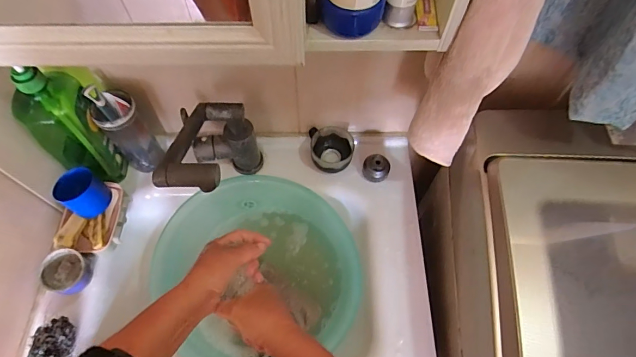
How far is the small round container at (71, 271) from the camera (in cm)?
61.3
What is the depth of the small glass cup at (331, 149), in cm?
71.1
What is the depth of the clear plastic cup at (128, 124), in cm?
63.9
